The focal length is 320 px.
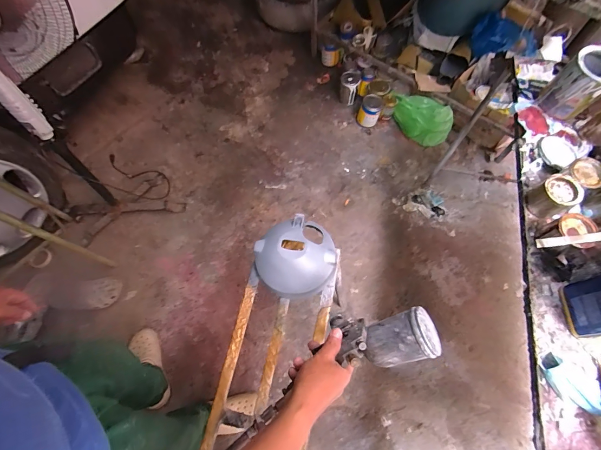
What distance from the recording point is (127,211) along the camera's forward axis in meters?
1.44

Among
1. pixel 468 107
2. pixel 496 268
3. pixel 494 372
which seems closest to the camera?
pixel 494 372

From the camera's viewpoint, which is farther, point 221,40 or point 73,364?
point 221,40

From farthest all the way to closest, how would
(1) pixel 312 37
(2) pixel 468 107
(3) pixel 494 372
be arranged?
1. (1) pixel 312 37
2. (2) pixel 468 107
3. (3) pixel 494 372

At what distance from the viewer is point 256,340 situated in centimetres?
124.5

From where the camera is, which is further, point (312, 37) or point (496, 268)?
point (312, 37)

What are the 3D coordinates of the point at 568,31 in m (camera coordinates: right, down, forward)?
(1.238, -0.896, 1.485)

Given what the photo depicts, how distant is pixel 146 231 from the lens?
1.42 m

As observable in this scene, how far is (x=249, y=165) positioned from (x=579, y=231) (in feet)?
4.11

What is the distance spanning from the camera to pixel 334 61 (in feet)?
5.82

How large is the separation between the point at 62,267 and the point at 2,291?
0.99 m

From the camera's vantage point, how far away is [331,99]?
5.593 feet

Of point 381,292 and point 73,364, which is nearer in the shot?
point 73,364

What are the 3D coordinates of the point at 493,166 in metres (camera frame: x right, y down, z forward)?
(0.925, -0.279, 1.541)

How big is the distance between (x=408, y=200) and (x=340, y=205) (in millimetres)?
308

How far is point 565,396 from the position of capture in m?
0.57

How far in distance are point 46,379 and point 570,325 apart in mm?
897

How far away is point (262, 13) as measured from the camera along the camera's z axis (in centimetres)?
180.6

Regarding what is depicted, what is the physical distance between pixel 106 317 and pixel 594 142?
1.65m

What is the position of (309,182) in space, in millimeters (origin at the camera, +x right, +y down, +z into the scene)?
(42, -201, 1519)

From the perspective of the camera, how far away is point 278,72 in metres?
1.80

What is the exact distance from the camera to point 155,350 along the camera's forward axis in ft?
3.95

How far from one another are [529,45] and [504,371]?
1.41m
